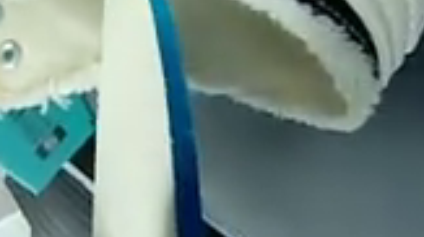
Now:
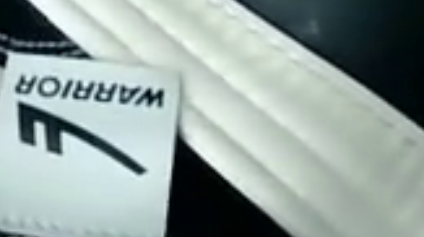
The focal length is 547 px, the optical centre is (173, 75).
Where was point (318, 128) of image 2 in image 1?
out of view
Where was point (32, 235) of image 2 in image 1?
out of view
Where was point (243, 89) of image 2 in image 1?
out of view
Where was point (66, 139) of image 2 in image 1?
out of view
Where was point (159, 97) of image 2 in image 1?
out of view
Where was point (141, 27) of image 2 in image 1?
out of view
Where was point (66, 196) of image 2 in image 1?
out of view
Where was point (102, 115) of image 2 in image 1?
out of view
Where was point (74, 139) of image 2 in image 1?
out of view
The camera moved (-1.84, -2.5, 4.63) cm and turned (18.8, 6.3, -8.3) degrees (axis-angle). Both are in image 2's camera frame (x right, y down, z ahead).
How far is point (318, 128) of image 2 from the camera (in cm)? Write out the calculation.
Same point in image 1: out of view, so can't triangulate
Depth ≈ 10.2 cm
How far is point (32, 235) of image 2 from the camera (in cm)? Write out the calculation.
Same point in image 1: out of view, so can't triangulate
Depth ≈ 9.2 cm
